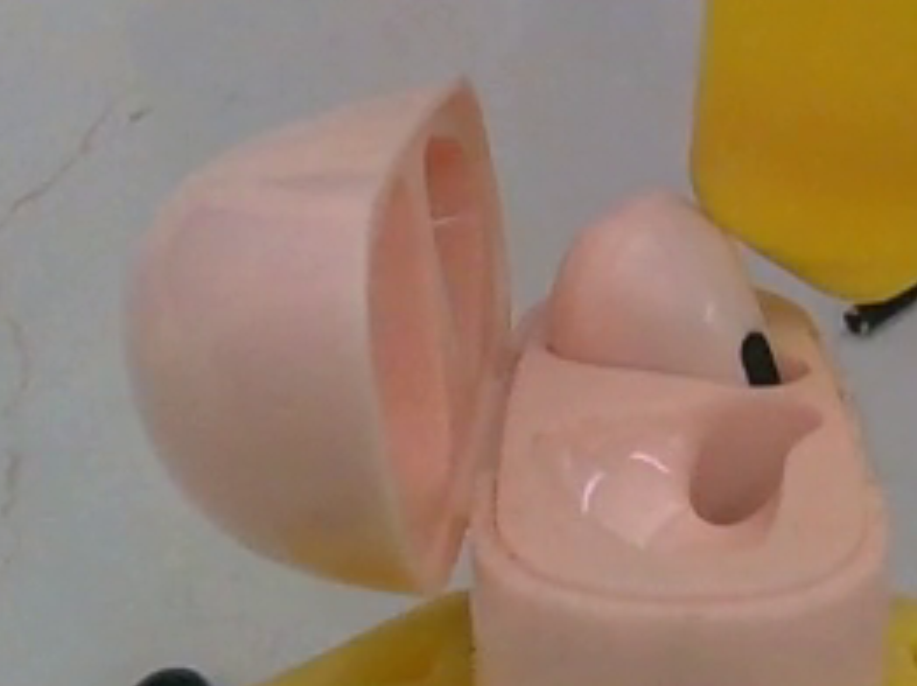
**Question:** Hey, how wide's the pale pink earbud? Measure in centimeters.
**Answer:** 1.2 centimeters.

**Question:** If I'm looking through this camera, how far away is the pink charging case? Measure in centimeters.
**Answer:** 6.8 centimeters.

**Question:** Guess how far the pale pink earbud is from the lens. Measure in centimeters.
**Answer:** 8.3 centimeters.

